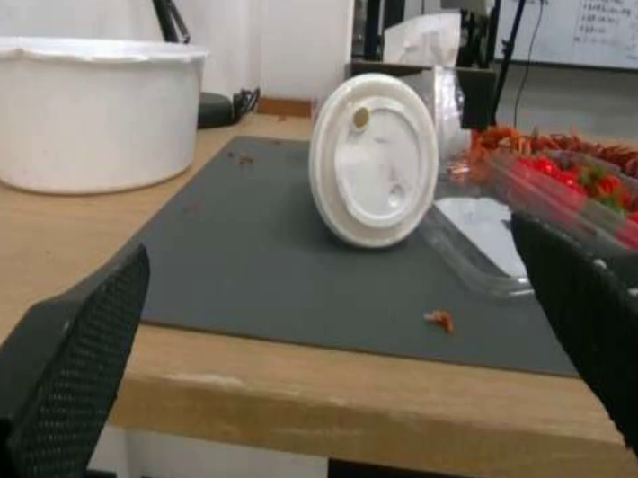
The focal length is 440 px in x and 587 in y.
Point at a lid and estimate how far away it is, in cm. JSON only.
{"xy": [373, 149], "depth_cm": 28.9}
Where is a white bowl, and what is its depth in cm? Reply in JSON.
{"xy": [83, 116], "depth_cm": 35.0}
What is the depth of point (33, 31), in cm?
83.0
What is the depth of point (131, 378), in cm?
19.2
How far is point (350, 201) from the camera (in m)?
0.287
